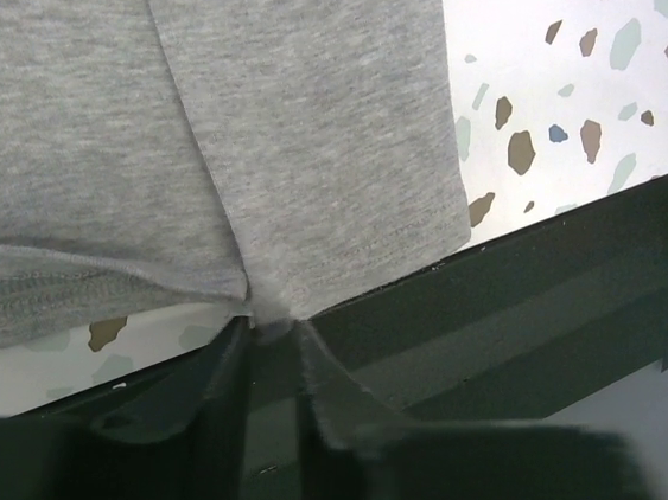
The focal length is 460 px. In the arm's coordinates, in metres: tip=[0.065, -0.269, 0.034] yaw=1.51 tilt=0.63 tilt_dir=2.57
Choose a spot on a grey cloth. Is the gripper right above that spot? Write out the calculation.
Grey cloth: at (150, 136)
Going straight down, the gripper lands at: (262, 318)
Gap right in the image ~ -0.031 m
Gap up in the image ~ 0.059 m
Image right, in the arm's axes = (cos(yaw), sin(yaw)) = (cos(1.51), sin(1.51)) = (0.061, 0.998)
Image up, in the arm's axes = (-sin(yaw), cos(yaw)) = (-0.998, 0.061)
Move = gap right * image right + gap up * image up = -0.031 * (0.061, 0.998) + 0.059 * (-0.998, 0.061) = (-0.061, -0.027) m
New position = tip + move = (0.065, -0.269) + (-0.061, -0.027) = (0.004, -0.296) m
Length of the move = sqrt((-0.061)**2 + (-0.027)**2) = 0.067 m
Lined up (within 0.02 m)? 0.067 >= 0.02, so no
